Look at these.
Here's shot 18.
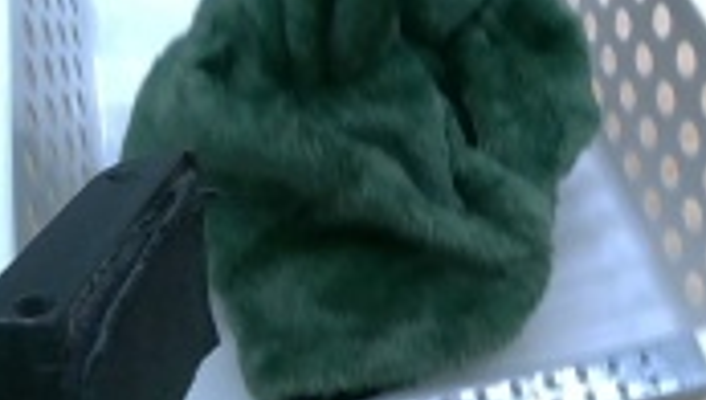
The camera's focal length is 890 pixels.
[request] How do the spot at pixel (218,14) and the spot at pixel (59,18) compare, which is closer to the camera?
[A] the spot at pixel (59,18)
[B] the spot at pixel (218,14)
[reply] [B] the spot at pixel (218,14)
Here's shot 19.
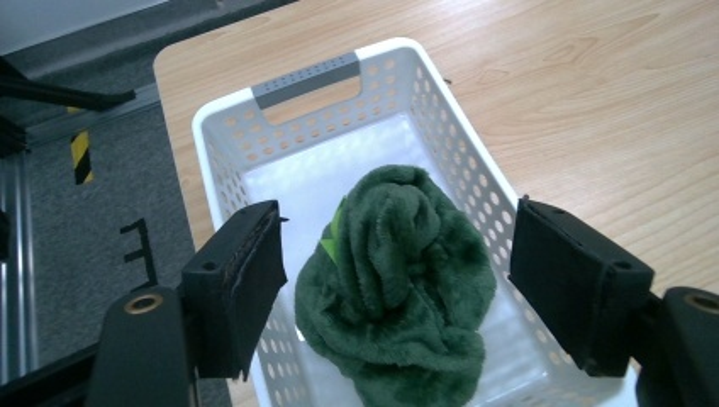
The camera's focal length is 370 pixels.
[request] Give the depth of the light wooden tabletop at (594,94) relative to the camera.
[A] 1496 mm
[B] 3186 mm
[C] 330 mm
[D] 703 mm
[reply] [C] 330 mm
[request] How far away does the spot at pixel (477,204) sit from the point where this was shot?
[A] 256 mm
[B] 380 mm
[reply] [A] 256 mm
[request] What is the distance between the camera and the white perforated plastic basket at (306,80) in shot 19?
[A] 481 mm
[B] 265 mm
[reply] [B] 265 mm
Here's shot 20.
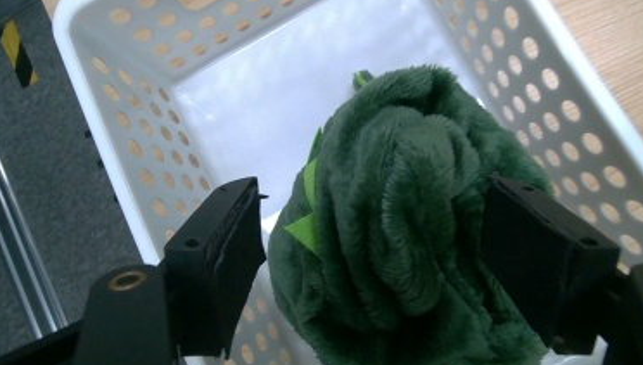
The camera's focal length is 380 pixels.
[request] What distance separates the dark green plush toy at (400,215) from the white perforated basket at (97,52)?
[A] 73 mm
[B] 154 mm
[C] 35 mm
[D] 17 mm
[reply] [B] 154 mm
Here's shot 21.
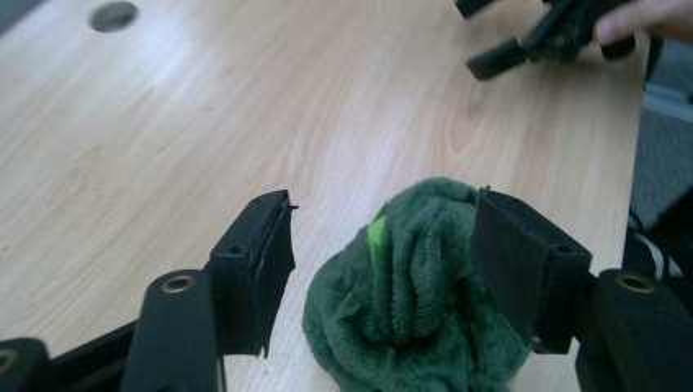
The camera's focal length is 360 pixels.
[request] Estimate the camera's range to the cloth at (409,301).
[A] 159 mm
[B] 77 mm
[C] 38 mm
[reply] [A] 159 mm
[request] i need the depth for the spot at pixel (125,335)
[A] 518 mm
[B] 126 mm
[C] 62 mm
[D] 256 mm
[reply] [C] 62 mm
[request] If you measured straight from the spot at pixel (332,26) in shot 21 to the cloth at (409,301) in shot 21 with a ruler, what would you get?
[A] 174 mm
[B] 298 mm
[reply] [B] 298 mm
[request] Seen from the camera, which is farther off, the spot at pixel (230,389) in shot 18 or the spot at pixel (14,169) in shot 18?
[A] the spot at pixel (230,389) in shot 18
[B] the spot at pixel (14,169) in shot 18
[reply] [A] the spot at pixel (230,389) in shot 18
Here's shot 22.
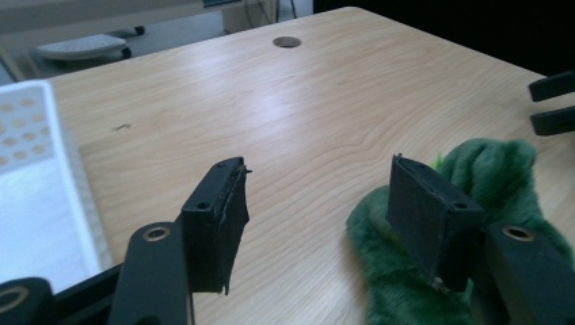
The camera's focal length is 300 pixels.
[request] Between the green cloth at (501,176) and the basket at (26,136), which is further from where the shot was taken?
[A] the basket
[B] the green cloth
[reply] [A] the basket
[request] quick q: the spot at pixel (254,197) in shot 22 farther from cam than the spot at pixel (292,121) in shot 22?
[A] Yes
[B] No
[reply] [B] No
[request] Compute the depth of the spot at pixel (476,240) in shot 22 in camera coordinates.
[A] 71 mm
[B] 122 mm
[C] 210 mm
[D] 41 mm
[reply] [A] 71 mm
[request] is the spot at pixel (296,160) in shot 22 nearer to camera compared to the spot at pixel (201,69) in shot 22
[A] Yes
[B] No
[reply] [A] Yes
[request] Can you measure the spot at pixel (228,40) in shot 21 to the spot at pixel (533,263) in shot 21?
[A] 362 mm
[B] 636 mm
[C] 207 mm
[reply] [A] 362 mm
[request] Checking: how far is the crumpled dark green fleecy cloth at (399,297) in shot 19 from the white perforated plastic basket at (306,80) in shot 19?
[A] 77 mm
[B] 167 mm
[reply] [B] 167 mm
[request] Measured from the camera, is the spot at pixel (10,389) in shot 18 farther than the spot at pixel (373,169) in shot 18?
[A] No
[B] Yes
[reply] [A] No
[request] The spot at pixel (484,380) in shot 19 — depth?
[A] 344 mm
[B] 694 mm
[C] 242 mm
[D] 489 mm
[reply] [C] 242 mm
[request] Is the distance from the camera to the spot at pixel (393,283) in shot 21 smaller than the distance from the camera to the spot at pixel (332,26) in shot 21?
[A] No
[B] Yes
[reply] [B] Yes
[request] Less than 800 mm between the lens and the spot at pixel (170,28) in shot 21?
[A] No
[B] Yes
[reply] [B] Yes
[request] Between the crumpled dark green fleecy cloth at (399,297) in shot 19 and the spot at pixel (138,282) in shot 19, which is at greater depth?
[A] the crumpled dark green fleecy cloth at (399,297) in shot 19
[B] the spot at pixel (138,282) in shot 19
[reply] [B] the spot at pixel (138,282) in shot 19
